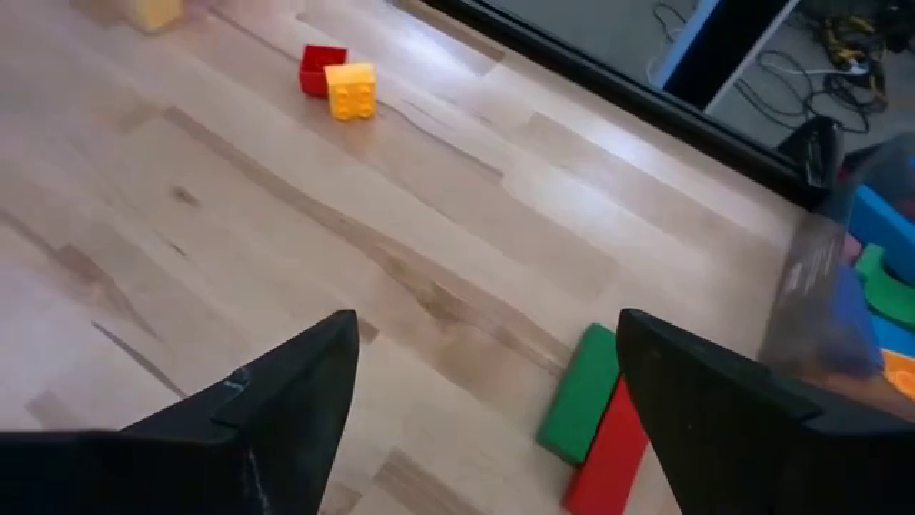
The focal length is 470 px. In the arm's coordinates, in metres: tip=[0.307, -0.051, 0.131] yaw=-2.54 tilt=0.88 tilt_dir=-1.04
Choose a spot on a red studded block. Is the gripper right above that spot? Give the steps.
Red studded block: pixel (602, 484)
Going straight down, the gripper lands at: (448, 433)
Offset right in the picture ≈ 0.073 m
Offset up in the picture ≈ -0.024 m
Picture right, in the arm's axes = (cos(yaw), sin(yaw)) = (cos(-2.54), sin(-2.54)) = (-0.824, -0.566)
Picture up, in the arm's axes = (-sin(yaw), cos(yaw)) = (0.566, -0.824)
Move = offset right × picture right + offset up × picture up = 0.073 × (-0.824, -0.566) + (-0.024) × (0.566, -0.824) = (-0.074, -0.022) m
New position = tip + move = (0.307, -0.051) + (-0.074, -0.022) = (0.233, -0.073) m
Distance to move = √((-0.074)² + (-0.022)²) = 0.077 m
Lined up (within 0.02 m)? 0.077 ≥ 0.02, so no
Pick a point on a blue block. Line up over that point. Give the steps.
Blue block: pixel (881, 228)
Going straight down, the gripper lands at: (448, 433)
Offset right in the picture ≈ 0.282 m
Offset up in the picture ≈ 0.129 m
Picture right, in the arm's axes = (cos(yaw), sin(yaw)) = (cos(-2.54), sin(-2.54)) = (-0.824, -0.566)
Picture up, in the arm's axes = (-sin(yaw), cos(yaw)) = (0.566, -0.824)
Move = offset right × picture right + offset up × picture up = 0.282 × (-0.824, -0.566) + 0.129 × (0.566, -0.824) = (-0.159, -0.266) m
New position = tip + move = (0.307, -0.051) + (-0.159, -0.266) = (0.148, -0.317) m
Distance to move = √((-0.159)² + (-0.266)²) = 0.310 m
Lined up before moving (within 0.02 m)? 0.310 ≥ 0.02, so no
